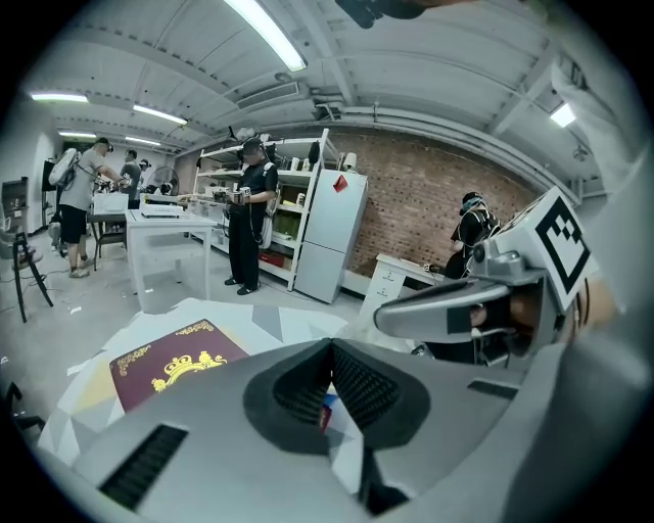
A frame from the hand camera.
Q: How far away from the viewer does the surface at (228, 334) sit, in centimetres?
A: 22.9 centimetres
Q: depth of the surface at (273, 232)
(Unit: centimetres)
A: 204.7 centimetres
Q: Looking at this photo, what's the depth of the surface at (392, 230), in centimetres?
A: 194.5 centimetres
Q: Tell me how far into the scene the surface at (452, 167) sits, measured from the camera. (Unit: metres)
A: 1.511 metres
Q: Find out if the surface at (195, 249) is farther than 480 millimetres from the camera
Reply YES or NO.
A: YES
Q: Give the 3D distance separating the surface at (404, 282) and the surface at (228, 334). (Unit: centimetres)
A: 202.5 centimetres
